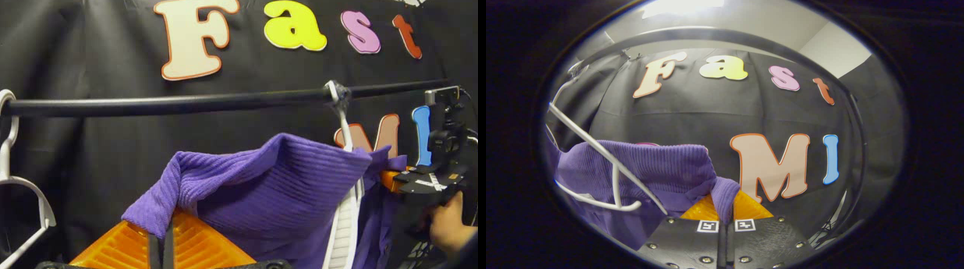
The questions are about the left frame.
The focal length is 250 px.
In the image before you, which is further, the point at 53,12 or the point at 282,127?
the point at 282,127

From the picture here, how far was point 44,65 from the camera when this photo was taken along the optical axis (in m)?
0.38

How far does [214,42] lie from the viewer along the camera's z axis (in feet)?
2.12

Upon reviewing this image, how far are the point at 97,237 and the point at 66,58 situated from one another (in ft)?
1.63

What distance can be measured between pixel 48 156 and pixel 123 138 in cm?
18.7

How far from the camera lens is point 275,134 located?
2.163ft

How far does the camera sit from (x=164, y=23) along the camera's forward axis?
63.1cm

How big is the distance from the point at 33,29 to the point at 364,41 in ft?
3.46

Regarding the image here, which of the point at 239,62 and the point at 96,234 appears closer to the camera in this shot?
the point at 96,234

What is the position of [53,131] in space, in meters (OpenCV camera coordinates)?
(-0.359, 0.009, 0.396)

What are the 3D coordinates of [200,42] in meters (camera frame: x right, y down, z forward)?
(-0.097, -0.287, 0.638)

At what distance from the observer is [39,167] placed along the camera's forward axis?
13.90 inches

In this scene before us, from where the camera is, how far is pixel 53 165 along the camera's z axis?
39.3cm

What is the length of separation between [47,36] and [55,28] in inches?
2.19

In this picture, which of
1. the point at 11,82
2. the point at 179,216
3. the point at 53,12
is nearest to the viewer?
the point at 179,216

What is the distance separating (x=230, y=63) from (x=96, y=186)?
1.622 feet

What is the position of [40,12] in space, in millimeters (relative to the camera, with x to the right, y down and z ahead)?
(-420, -294, 351)

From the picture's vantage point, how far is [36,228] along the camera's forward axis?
0.34m

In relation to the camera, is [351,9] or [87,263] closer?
[87,263]

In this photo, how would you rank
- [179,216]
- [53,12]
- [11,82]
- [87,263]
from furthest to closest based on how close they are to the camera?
[53,12] > [11,82] > [179,216] > [87,263]

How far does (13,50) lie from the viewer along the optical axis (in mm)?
278

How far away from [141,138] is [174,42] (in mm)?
312

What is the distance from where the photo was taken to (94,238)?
461 millimetres
